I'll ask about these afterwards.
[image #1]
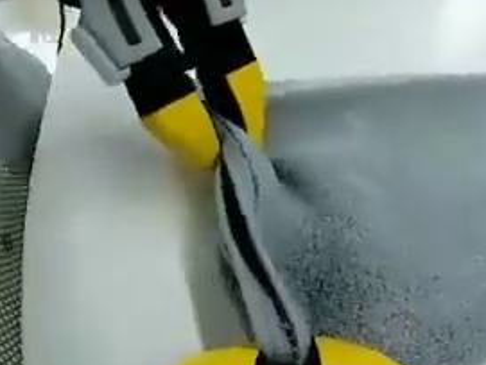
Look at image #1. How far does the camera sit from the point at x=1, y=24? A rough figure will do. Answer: From the lens, the point at x=1, y=24 is about 95 inches away.
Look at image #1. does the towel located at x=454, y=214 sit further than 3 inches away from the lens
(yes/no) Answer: Yes.
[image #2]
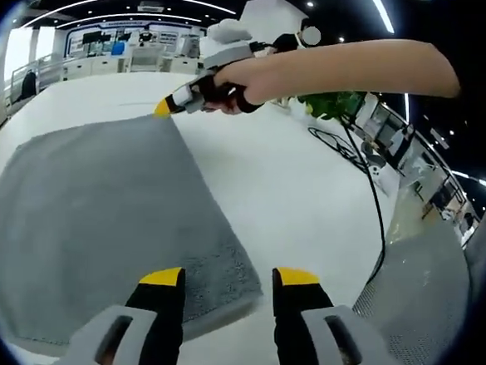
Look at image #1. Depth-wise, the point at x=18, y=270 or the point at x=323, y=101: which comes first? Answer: Of the point at x=18, y=270 and the point at x=323, y=101, the shallower in depth is the point at x=18, y=270.
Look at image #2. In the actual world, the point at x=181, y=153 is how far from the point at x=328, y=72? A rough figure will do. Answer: The actual distance between the point at x=181, y=153 and the point at x=328, y=72 is close to 9 inches.
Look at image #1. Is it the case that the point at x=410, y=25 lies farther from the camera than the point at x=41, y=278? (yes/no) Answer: Yes.
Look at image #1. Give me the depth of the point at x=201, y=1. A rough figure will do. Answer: From the look of it, the point at x=201, y=1 is 7 inches from the camera.
